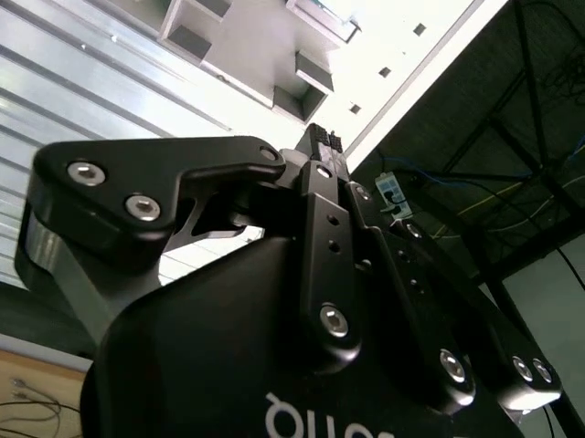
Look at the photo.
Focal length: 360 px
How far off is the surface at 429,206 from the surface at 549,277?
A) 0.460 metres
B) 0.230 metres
A)
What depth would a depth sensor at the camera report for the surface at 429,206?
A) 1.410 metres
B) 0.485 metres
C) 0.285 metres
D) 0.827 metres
A)
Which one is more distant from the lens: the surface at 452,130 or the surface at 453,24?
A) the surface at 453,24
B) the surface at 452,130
B)
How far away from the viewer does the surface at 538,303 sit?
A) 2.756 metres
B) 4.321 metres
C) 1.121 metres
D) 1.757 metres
C)
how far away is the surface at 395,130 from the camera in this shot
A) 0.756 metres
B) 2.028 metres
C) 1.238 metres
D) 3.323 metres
C)
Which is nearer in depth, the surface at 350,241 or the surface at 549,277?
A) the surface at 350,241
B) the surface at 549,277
A)
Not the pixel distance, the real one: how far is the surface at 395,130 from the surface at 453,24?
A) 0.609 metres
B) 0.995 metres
B)
